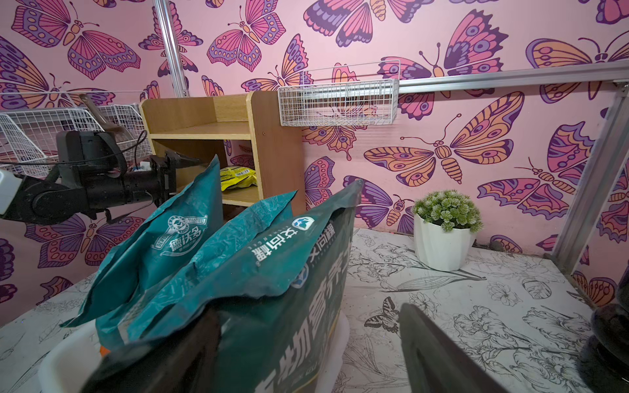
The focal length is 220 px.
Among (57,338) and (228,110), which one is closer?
(57,338)

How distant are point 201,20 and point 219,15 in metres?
0.075

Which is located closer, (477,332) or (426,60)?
(477,332)

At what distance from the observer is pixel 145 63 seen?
750mm

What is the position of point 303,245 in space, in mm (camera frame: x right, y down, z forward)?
(-4, 32, 146)

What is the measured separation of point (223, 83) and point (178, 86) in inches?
7.87

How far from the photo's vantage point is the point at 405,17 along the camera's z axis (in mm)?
544

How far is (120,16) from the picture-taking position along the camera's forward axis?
0.679 metres

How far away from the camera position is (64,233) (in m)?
0.593

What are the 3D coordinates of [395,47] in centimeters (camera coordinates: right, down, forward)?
(22.4, -35.2, 57.2)

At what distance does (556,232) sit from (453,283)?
1.071 feet

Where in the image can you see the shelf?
(272, 146)

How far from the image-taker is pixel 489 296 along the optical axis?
1.532 ft

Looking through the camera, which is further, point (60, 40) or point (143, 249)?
point (60, 40)

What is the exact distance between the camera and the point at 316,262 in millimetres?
155

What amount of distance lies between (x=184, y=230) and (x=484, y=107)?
2.255 ft

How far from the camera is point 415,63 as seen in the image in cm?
56.6

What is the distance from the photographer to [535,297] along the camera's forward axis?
45.9 cm

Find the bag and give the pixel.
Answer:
(238, 177)
